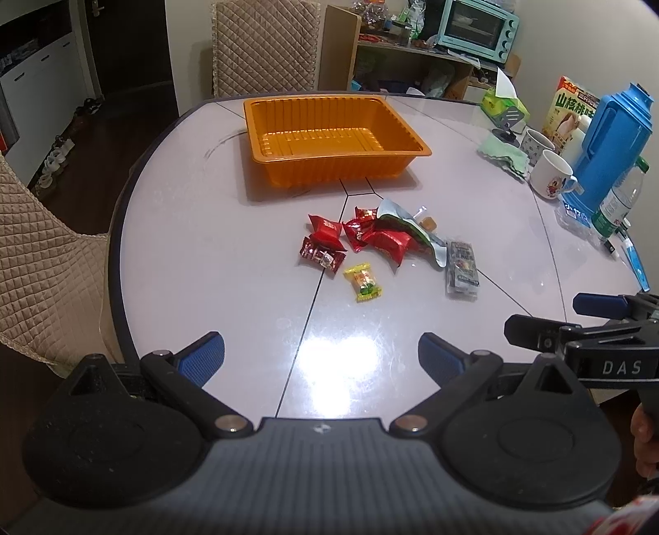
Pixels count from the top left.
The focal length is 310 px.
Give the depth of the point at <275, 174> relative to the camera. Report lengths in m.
around 0.43 m
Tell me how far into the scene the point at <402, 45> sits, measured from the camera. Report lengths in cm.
around 100 cm
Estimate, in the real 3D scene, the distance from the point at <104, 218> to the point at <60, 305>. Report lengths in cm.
around 89 cm
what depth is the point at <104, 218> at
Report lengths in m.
around 1.33 m
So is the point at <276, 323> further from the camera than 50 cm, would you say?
nope
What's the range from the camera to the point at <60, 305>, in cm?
around 62 cm
